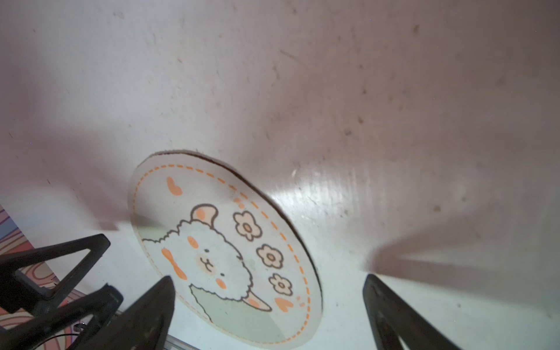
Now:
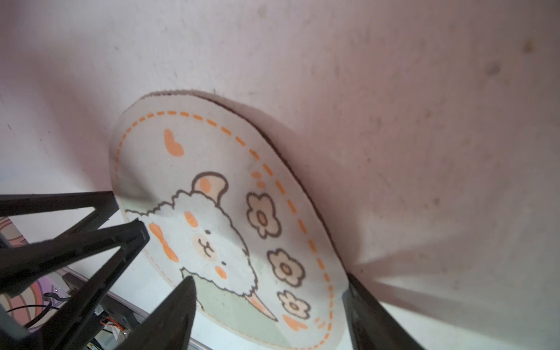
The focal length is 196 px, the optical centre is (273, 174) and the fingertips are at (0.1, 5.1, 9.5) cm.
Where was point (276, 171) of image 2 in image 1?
[249, 195]
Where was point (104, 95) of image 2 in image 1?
[123, 155]
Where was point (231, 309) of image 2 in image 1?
[233, 316]
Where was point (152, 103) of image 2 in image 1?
[157, 160]
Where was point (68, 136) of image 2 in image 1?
[96, 186]
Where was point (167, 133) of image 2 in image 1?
[169, 179]
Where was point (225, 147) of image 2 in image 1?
[211, 185]
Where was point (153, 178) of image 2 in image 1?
[162, 213]
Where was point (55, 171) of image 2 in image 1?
[85, 214]
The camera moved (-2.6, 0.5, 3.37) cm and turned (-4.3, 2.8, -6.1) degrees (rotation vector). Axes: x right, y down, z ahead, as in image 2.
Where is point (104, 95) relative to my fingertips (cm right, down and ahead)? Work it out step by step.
Same point in image 1: (123, 155)
Lens distortion: small, but non-square pixels can throw off triangulation
Depth by eye ~ 11.6 cm
Right of the camera ~ -10.0 cm
Down from the camera ~ -4.4 cm
From the fingertips = (right, down, depth) - fingertips = (-10.0, -4.4, 11.6) - (0.1, 5.1, 9.5) = (-10.1, -9.5, 2.1) cm
Would the fingertips close on that exact spot? no
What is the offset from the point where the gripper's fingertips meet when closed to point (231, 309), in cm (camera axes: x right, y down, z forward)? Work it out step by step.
Same point in image 1: (233, 316)
Lens distortion: small
Without the rotation = (233, 316) rotated by (4.3, -2.8, 6.1) degrees = (211, 291)
Parallax in x = 211 - 231 = -20 px
Pixels from centre = 211 - 273 = -62 px
Depth = (focal length * move right - pixels from centre * move ahead) / parallax = (196 * (-2.6) - (-62) * 3.37) / (-20) = (-509.6 - (-208.94)) / (-20) = -300.66 / (-20) = 15.0 cm
Right of the camera ~ -3.2 cm
Down from the camera ~ 9.6 cm
From the fingertips = (right, down, depth) - fingertips = (-3.2, 9.6, 15.0) - (0.1, 5.1, 9.5) = (-3.3, 4.5, 5.5) cm
Would the fingertips close on that exact spot? no
